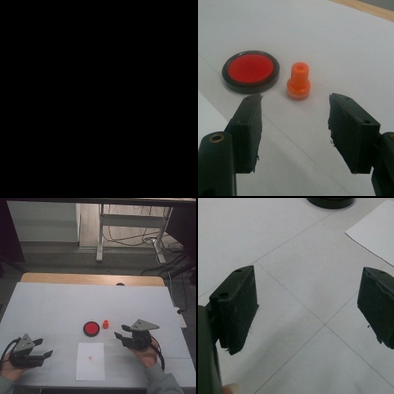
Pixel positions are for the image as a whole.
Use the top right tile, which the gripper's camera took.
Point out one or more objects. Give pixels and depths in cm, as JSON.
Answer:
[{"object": "orange stamp", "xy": [299, 81], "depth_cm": 18.1}]

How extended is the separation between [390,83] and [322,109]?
96 millimetres

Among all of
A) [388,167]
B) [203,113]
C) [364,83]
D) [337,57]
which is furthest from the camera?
[337,57]

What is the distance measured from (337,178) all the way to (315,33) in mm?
229

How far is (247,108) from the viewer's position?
0.284ft

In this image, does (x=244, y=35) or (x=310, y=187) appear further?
(x=244, y=35)

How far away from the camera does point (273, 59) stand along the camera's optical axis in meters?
0.22

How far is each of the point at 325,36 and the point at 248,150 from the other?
25.6cm

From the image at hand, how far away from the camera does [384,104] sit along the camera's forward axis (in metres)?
0.20

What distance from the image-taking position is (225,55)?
0.24 metres

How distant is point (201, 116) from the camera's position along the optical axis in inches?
6.83

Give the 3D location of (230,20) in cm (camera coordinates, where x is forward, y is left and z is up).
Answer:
(31.5, 12.1, 14.4)

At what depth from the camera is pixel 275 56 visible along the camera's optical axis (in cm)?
24.6

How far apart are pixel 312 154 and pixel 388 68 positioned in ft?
0.54

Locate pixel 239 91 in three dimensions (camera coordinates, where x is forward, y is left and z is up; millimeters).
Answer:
(193, 62, 8)

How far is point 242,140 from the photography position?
0.239 feet

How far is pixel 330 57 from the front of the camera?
25.1 centimetres

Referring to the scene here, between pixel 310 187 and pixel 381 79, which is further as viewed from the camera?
pixel 381 79
